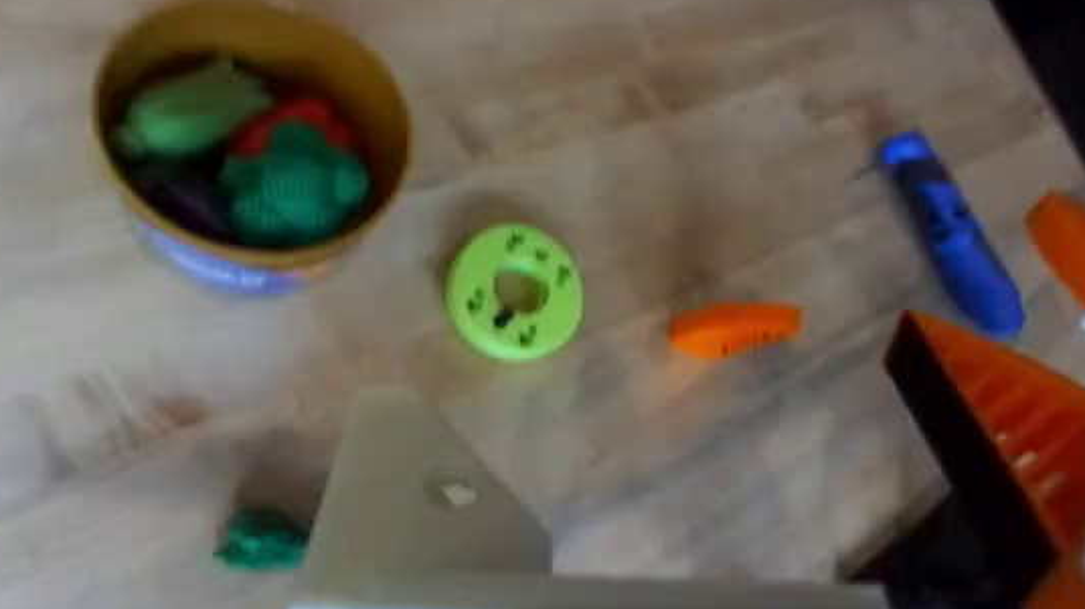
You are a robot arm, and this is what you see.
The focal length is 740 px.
> Depth of the blue screwdriver at (x=952, y=233) from the viewer, in centimeters?
68.7
> From this vantage point, how far off is the bucket at (x=249, y=136), in centimeters?
37.4
